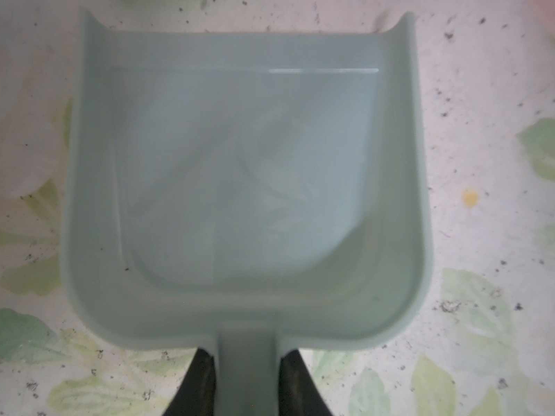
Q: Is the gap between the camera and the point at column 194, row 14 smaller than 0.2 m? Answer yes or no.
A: Yes
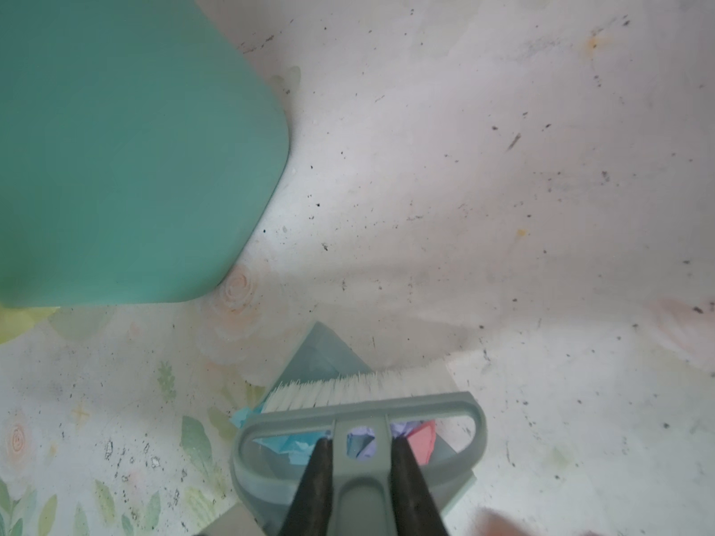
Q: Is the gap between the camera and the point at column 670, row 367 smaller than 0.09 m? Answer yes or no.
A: No
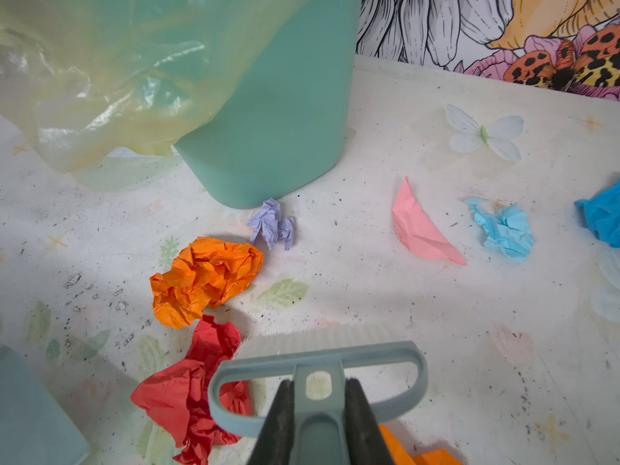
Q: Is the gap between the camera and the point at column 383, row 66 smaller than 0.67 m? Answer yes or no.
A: Yes
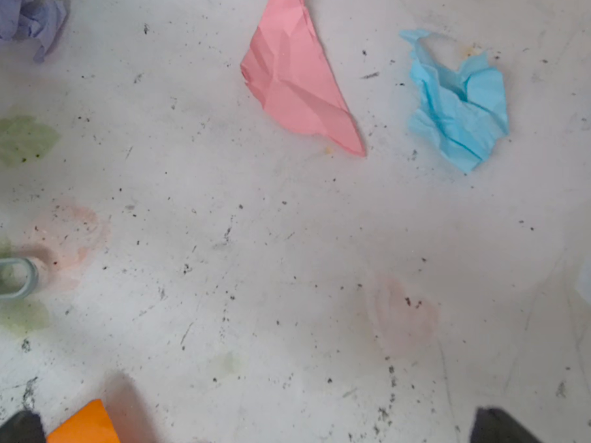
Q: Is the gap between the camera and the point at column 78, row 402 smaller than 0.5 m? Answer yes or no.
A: Yes
